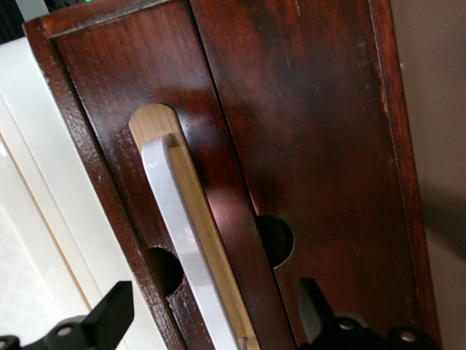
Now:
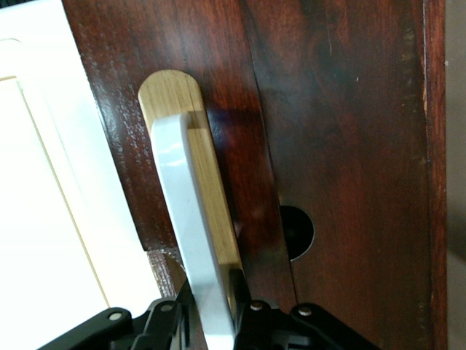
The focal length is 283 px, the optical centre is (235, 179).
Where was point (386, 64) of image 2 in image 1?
[343, 72]
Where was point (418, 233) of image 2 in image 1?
[395, 230]
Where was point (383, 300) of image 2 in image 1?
[370, 298]
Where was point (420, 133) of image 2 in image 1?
[384, 134]
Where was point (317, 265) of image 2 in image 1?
[300, 270]
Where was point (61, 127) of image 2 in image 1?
[39, 160]
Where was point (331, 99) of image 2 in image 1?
[294, 110]
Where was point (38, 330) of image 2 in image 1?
out of view
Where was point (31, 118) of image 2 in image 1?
[10, 154]
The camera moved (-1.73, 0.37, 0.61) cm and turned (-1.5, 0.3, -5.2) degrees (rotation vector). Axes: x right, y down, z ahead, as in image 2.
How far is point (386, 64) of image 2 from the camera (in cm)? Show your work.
Same point in image 1: (343, 72)
Lens distortion: small
Without the rotation = (343, 72) rotated by (1.5, -0.3, 5.2) degrees = (352, 74)
Disparity in x = 352 - 386 = -34 px
Pixels from centre = 352 - 235 = 117 px
Depth = (focal length × move right - pixels from centre × move ahead) / disparity = (283 × (-1.73) - 117 × 0.61) / (-34) = (-489.59 - 71.37) / (-34) = -560.96 / (-34) = 16.5 cm
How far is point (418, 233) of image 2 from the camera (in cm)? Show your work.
Same point in image 1: (395, 230)
Lens distortion: small
Without the rotation = (395, 230) rotated by (1.5, -0.3, 5.2) degrees = (387, 236)
Disparity in x = 387 - 418 = -31 px
Pixels from centre = 387 - 235 = 152 px
Depth = (focal length × move right - pixels from centre × move ahead) / disparity = (283 × (-1.73) - 152 × 0.61) / (-31) = (-489.59 - 92.72) / (-31) = -582.31 / (-31) = 18.8 cm
